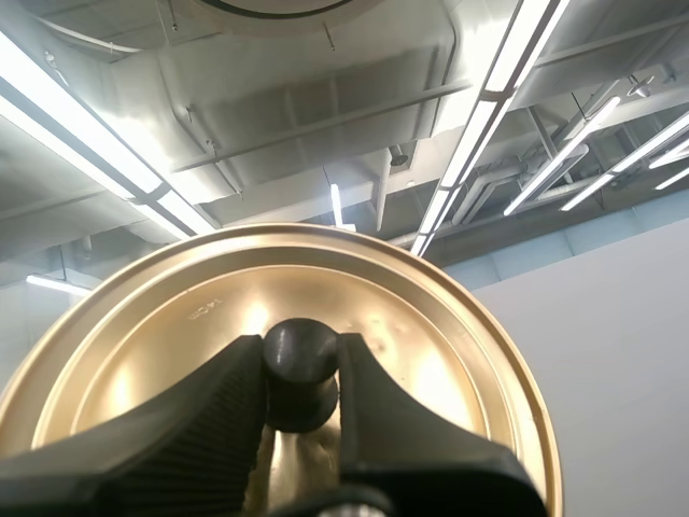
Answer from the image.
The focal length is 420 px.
<question>Give me the range from the camera to the point at column 323, row 210.</question>
<answer>3.54m.</answer>
<question>depth from camera for the point at column 299, row 60</question>
<answer>1.57m.</answer>
<question>please estimate depth for the point at column 663, row 207</question>
<answer>4.69m.</answer>
